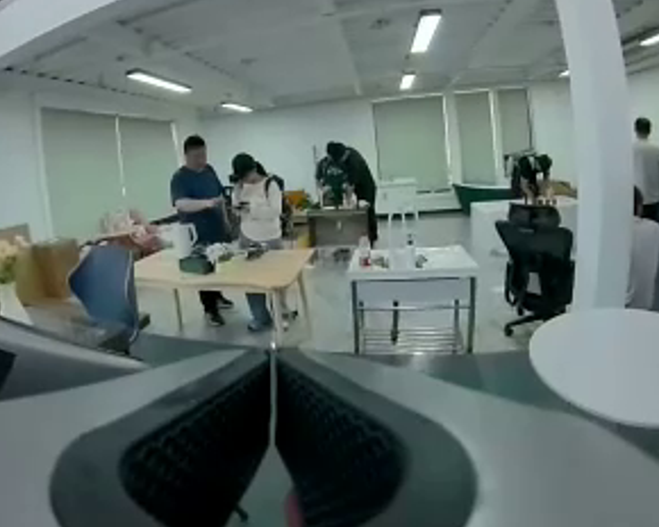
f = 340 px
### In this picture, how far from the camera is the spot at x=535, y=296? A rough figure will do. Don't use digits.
Two hundred forty-one centimetres

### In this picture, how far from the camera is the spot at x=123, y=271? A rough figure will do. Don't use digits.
One hundred forty-nine centimetres

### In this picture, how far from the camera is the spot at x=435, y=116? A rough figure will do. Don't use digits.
Five hundred forty-one centimetres

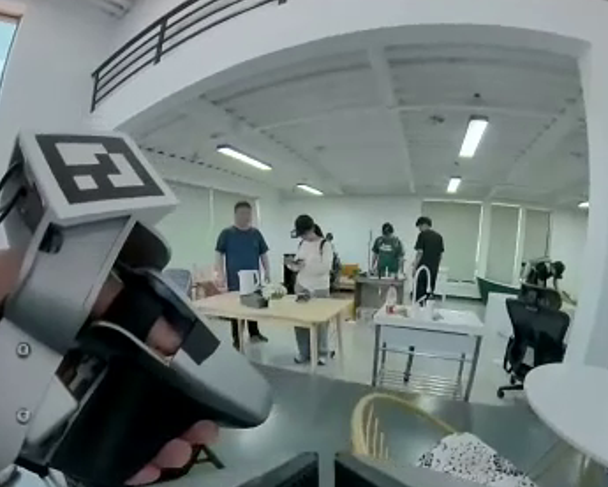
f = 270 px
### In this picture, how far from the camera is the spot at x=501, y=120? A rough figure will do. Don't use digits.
Two hundred eighty-one centimetres

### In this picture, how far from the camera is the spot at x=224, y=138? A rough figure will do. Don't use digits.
Four hundred eleven centimetres

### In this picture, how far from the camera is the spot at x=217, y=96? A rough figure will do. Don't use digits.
Three hundred five centimetres

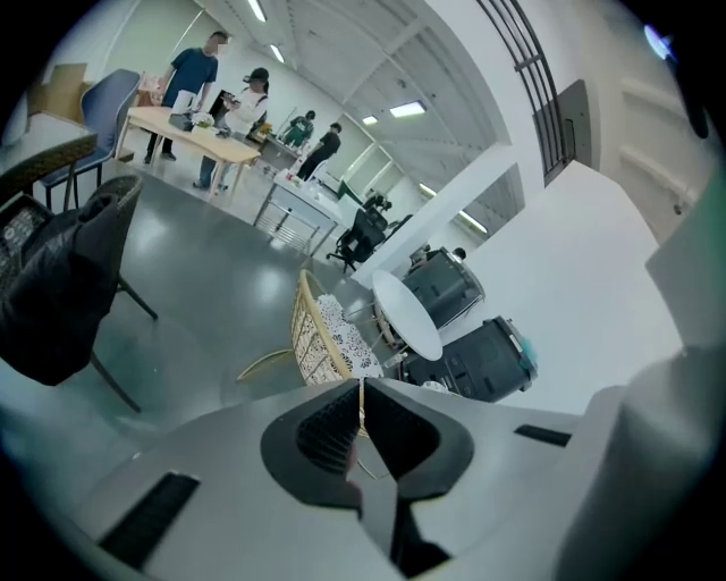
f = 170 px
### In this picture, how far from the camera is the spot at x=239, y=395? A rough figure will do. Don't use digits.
Fifty-eight centimetres

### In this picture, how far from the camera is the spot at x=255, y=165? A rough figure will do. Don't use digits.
Two hundred ninety-eight centimetres

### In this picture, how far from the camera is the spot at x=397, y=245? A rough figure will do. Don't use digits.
One hundred ninety centimetres

